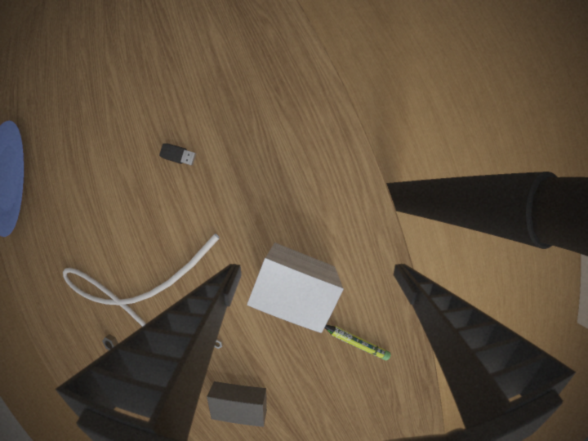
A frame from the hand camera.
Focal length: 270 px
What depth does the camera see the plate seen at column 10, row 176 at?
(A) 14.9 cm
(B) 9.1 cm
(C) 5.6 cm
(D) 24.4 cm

D

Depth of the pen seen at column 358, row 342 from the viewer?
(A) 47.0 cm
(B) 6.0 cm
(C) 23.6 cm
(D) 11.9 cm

C

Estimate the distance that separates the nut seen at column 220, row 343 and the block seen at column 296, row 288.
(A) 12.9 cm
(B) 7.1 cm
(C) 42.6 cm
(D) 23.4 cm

A

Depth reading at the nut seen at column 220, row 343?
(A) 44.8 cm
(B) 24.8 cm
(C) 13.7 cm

B

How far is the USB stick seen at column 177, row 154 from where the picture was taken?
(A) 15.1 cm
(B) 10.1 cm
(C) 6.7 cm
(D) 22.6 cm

D

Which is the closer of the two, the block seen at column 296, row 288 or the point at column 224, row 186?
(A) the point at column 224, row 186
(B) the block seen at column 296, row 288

B

